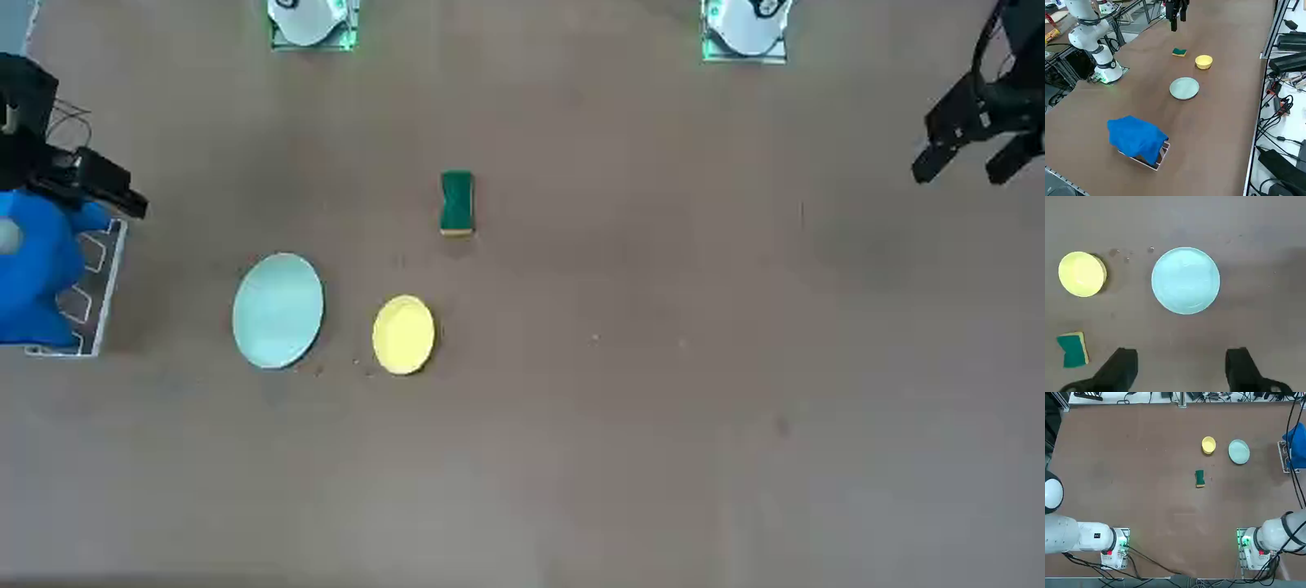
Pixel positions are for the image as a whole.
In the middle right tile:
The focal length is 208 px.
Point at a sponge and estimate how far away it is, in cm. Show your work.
Position in the image: (1074, 349)
Edges: (1063, 352), (1085, 346)
Span in the image = sqrt((1085 - 1063)^2 + (352 - 346)^2) = 23 px
Real span: about 7.0 cm
Depth = focal length * real span / span in the image = 208 * 7.0 / 23 = 63.3 cm
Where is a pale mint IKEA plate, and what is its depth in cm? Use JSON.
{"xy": [1185, 281], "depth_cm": 57.0}
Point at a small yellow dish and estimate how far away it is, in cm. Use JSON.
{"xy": [1082, 274], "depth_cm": 56.7}
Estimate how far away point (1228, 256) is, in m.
0.555
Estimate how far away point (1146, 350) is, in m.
0.625
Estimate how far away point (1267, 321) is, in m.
0.594
